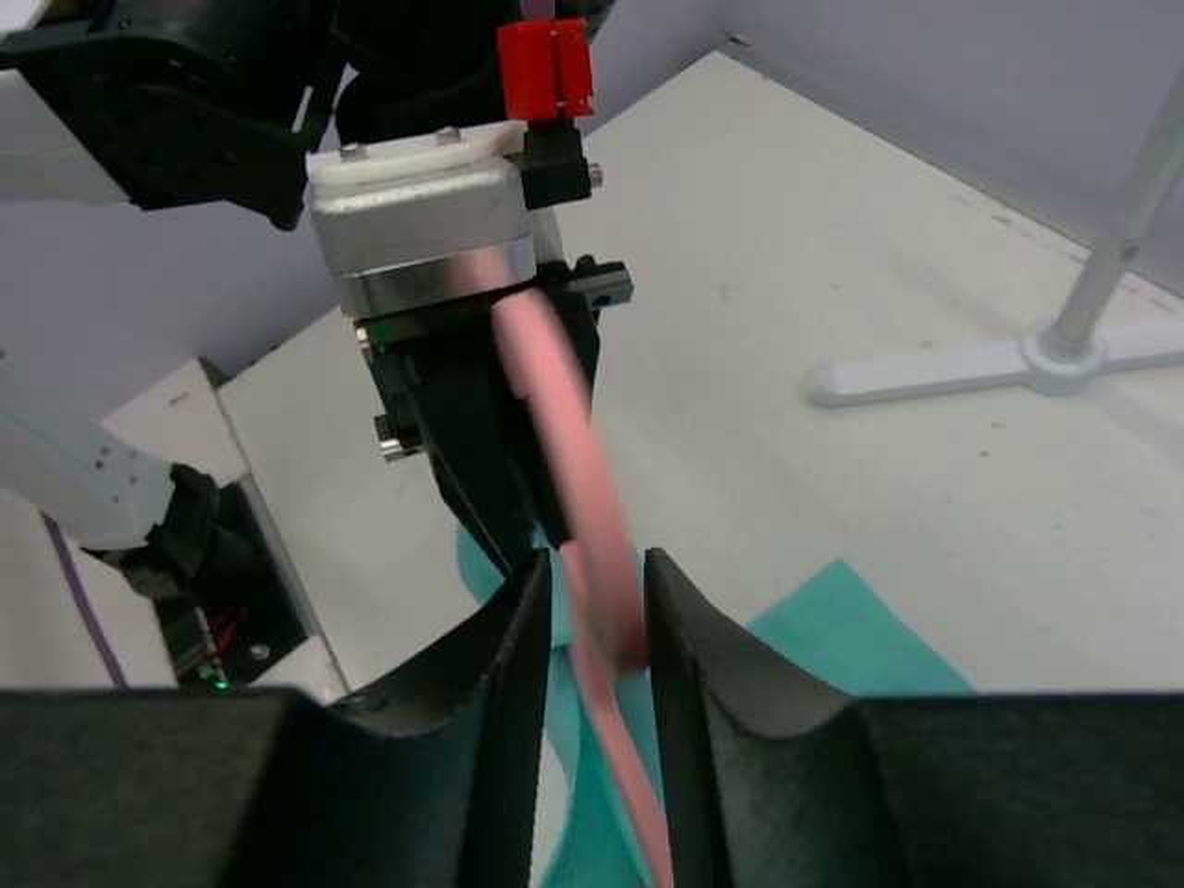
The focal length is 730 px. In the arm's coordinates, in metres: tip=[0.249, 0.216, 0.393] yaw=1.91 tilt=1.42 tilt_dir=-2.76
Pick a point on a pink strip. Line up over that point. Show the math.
Pink strip: pixel (598, 544)
Where the gripper would land: (748, 780)
Error right in the picture ≈ 0.004 m
Error up in the picture ≈ -0.008 m (measured in the arm's xy plane; from this camera angle, the point appears above the landing spot)
Picture right, in the arm's axes = (cos(yaw), sin(yaw)) = (cos(1.91), sin(1.91)) = (-0.333, 0.943)
Picture up, in the arm's axes = (-sin(yaw), cos(yaw)) = (-0.943, -0.333)
Move = error right × picture right + error up × picture up = 0.004 × (-0.333, 0.943) + (-0.008) × (-0.943, -0.333) = (0.006, 0.006) m
New position = tip + move = (0.249, 0.216) + (0.006, 0.006) = (0.255, 0.222) m
Distance to move = √(0.006² + 0.006²) = 0.008 m
Lined up before moving (within 0.02 m)? 0.008 < 0.02, so yes
